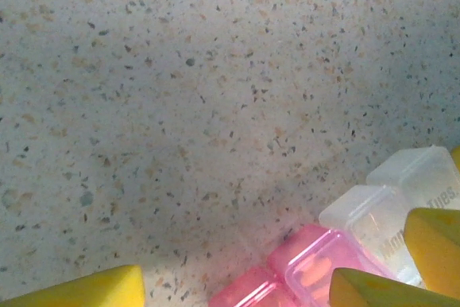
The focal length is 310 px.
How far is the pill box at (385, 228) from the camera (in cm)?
12.3
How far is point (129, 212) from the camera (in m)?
0.112
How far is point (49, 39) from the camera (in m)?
0.104
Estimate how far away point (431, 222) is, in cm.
9.9
